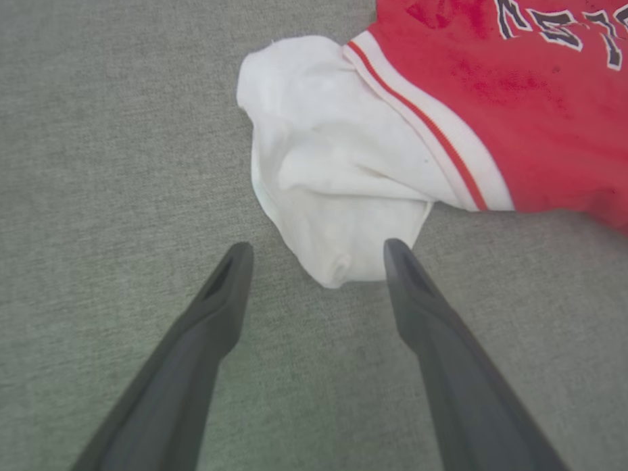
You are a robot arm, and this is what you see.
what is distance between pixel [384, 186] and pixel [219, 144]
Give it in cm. 7.5 centimeters
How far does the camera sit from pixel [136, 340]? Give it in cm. 12.5 centimeters
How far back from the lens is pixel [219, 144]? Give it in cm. 14.8 centimeters
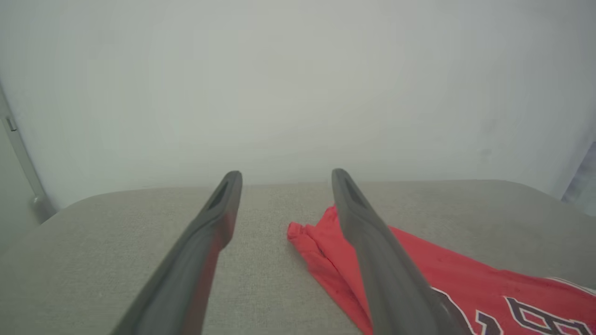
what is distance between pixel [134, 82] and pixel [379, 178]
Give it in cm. 73.9 centimeters
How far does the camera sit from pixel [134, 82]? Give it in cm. 54.6 centimeters
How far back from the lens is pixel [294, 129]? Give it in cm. 64.2 centimeters
